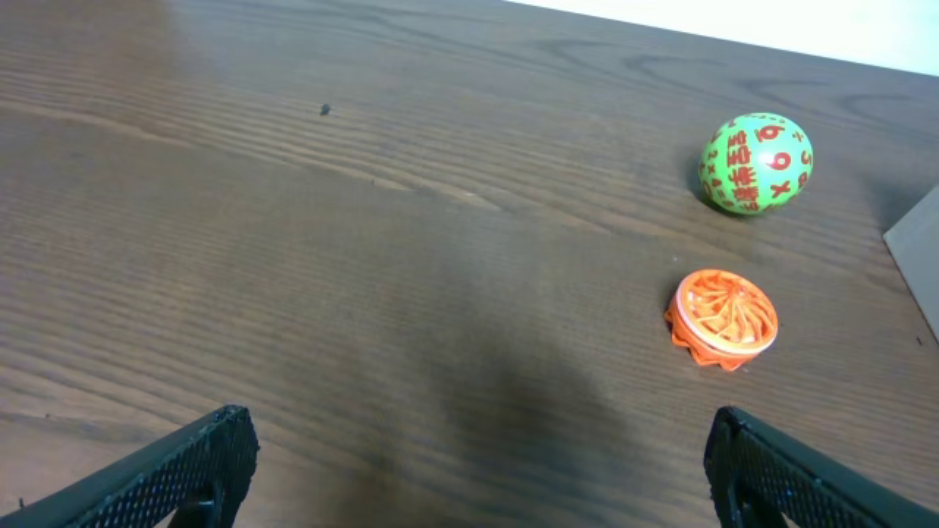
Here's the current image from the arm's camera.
### If the gripper must move away from the orange disc toy, should it shift right or left in this view?
Left.

### Does dragging the orange disc toy leftward take it away from the middle of the image?
No.

### Is 'go left' good advice for getting the gripper to the green ball, judging by the camera view?
No.

### As the wrist camera sees it, which direction, right or left, takes the gripper away from contact with the green ball?
Left.

